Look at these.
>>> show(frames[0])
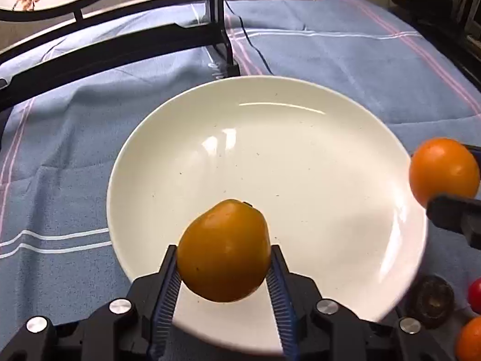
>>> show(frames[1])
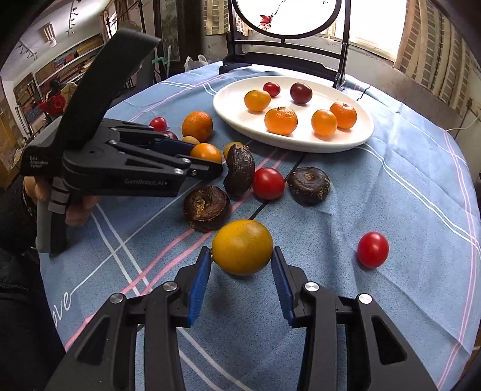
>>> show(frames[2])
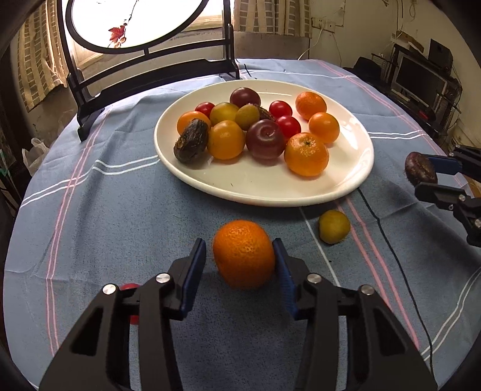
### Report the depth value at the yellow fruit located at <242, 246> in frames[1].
I'd say 10.6 cm.

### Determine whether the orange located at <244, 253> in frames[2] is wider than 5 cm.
Nope.

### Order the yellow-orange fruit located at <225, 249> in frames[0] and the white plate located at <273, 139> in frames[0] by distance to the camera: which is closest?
The yellow-orange fruit, it seems.

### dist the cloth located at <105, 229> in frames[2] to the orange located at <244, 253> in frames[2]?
Best guess: 13.7 cm.

